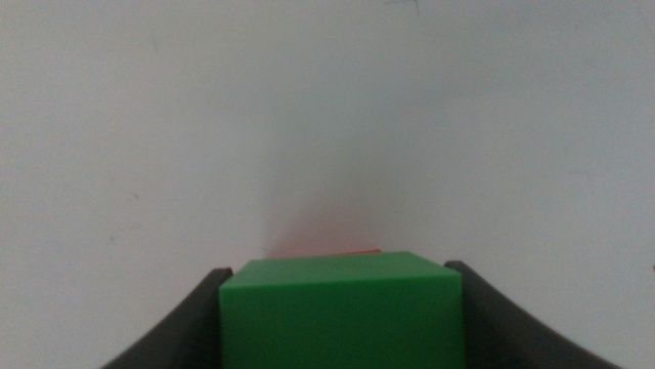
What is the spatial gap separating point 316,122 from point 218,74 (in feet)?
0.151

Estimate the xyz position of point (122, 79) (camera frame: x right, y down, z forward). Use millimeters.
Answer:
(-87, -45, 194)

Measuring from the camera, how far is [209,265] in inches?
7.40

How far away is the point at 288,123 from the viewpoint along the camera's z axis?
194 mm

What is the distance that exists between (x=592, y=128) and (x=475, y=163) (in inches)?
2.05

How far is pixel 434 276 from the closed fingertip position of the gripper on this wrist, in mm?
26

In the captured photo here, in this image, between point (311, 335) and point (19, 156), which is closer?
point (311, 335)

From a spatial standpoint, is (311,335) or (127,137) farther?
(127,137)

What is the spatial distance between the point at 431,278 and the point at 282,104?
0.115 m

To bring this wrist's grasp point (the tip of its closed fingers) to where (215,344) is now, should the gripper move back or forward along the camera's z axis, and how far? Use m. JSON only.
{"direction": "back", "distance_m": 0.022}

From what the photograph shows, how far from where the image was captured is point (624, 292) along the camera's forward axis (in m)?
0.191

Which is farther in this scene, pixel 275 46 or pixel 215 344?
pixel 275 46

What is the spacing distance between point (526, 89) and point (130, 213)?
173 mm

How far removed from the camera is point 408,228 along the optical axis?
19.1cm

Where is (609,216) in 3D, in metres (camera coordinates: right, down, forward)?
(0.115, 0.012, 0.194)

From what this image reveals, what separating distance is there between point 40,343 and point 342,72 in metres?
0.164

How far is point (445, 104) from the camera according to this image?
19.6 centimetres

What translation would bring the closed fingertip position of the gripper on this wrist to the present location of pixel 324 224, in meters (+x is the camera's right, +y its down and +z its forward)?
(-0.007, -0.013, 0.071)

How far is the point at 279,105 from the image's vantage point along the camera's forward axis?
0.194 meters

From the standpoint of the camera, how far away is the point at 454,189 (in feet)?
0.634

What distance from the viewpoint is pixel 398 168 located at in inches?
7.61

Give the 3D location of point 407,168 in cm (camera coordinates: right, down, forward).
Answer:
(3.1, -0.8, 19.3)

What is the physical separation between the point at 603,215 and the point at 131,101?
0.661ft

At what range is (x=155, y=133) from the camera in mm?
192

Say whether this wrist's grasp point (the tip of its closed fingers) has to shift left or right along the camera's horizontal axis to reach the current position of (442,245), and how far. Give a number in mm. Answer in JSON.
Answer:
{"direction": "right", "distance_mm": 42}
